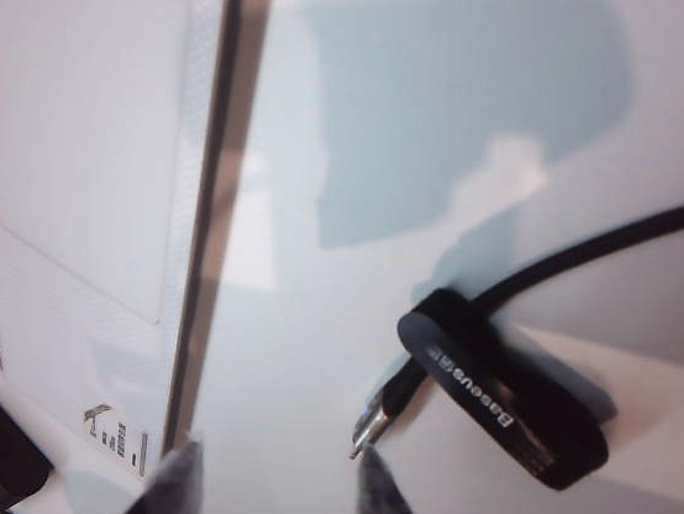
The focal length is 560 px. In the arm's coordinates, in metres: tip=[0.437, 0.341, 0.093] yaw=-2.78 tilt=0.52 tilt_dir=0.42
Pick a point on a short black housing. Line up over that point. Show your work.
Short black housing: pixel (374, 419)
Spot straight below the gripper: (395, 301)
Gap right in the picture ≈ 0.002 m
Gap up in the picture ≈ -0.029 m
Picture right, in the arm's axes = (cos(yaw), sin(yaw)) = (cos(-2.78), sin(-2.78)) = (-0.935, -0.354)
Picture up, in the arm's axes = (-sin(yaw), cos(yaw)) = (0.354, -0.935)
Move = gap right × picture right + gap up × picture up = 0.002 × (-0.935, -0.354) + (-0.029) × (0.354, -0.935) = (-0.012, 0.026) m
Goal = tip + move = (0.437, 0.341) + (-0.012, 0.026) = (0.425, 0.367) m
Distance to move = √((-0.012)² + 0.026²) = 0.029 m
Lined up to begin with (within 0.02 m)? 0.029 ≥ 0.02, so no
